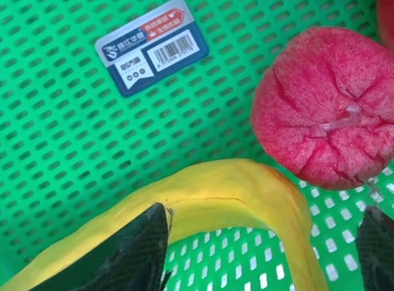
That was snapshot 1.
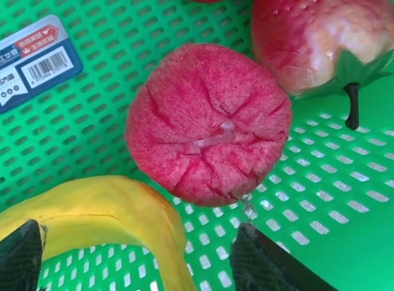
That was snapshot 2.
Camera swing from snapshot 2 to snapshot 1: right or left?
left

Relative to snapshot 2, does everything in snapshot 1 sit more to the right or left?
right

